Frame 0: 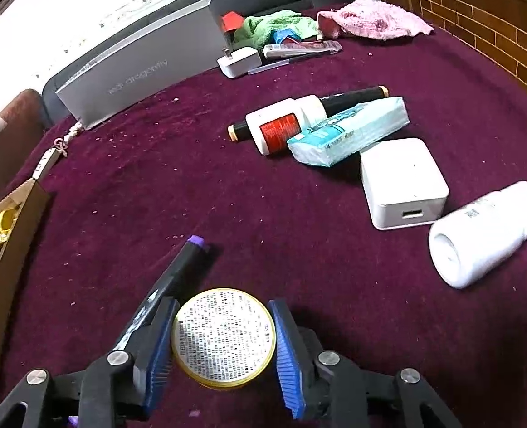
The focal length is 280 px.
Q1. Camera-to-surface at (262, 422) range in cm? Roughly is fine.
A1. 10 cm

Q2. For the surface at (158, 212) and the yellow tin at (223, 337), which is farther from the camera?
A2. the surface at (158, 212)

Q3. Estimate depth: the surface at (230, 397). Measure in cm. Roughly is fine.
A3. 11 cm

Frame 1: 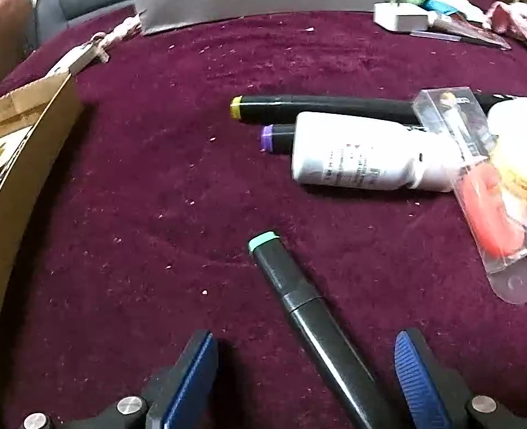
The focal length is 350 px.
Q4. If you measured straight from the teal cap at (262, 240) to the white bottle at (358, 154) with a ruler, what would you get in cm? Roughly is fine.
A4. 5 cm

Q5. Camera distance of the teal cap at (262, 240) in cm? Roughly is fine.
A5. 14 cm

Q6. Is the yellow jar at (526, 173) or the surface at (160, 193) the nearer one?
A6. the yellow jar at (526, 173)

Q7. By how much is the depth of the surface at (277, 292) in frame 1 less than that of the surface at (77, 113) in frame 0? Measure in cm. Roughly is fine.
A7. 25 cm

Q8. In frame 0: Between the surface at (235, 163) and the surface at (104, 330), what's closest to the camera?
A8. the surface at (104, 330)

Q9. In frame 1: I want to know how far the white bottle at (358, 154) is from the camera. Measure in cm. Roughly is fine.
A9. 14 cm

